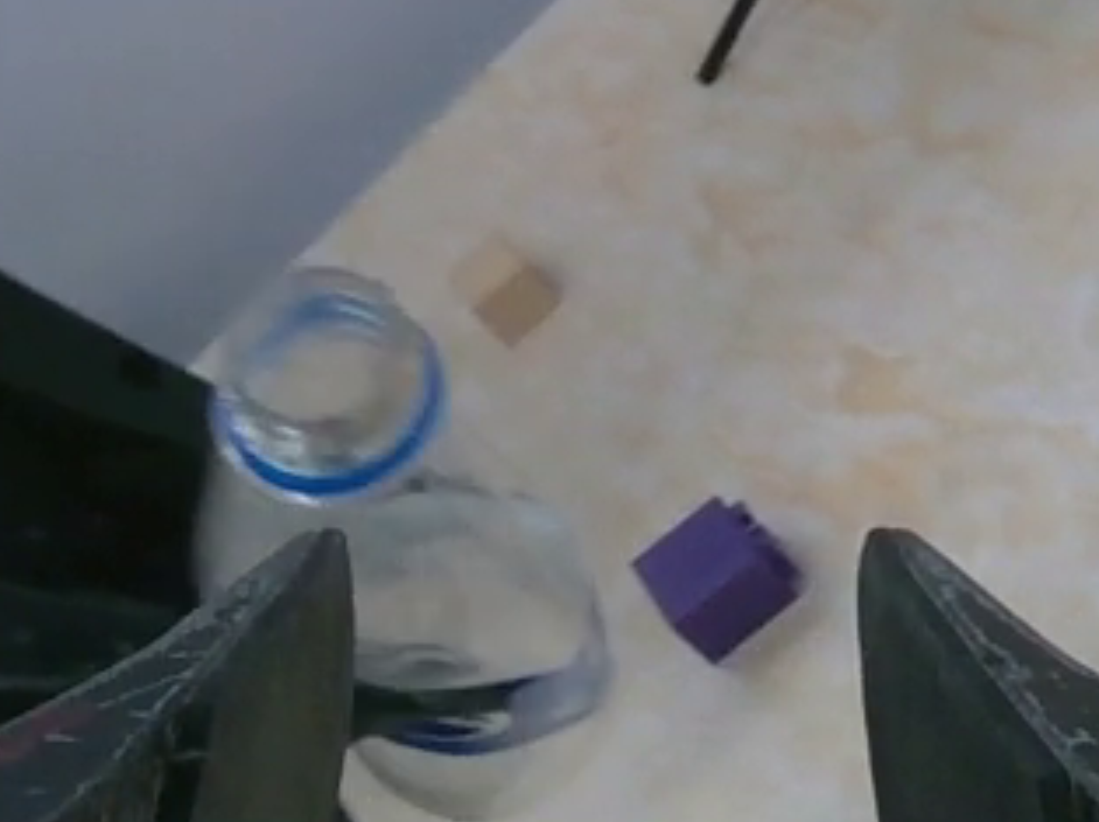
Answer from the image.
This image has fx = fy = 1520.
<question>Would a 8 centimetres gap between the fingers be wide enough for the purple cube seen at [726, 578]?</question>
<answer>Yes.</answer>
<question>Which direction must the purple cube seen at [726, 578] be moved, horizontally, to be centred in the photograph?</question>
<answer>left</answer>
